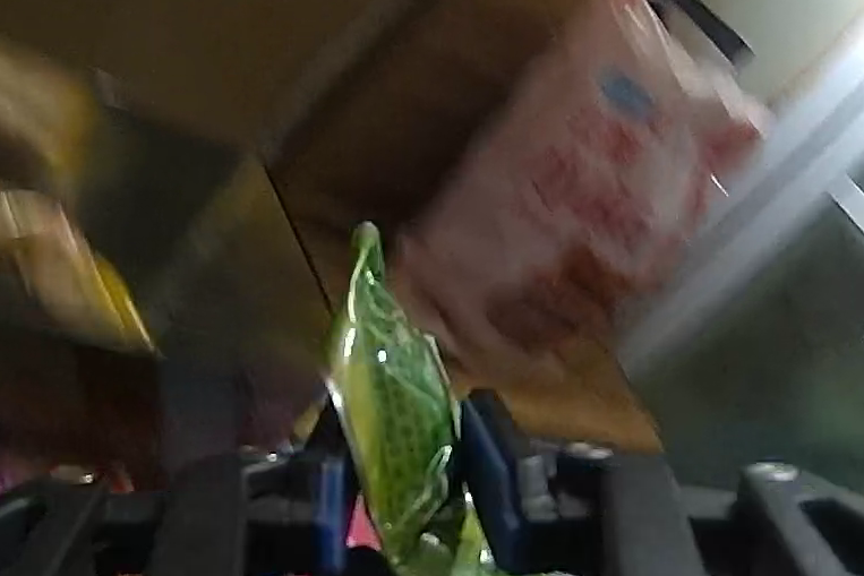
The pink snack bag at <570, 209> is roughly 22 centimetres across.
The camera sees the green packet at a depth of 15 centimetres.
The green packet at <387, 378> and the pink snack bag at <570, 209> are 32 centimetres apart.
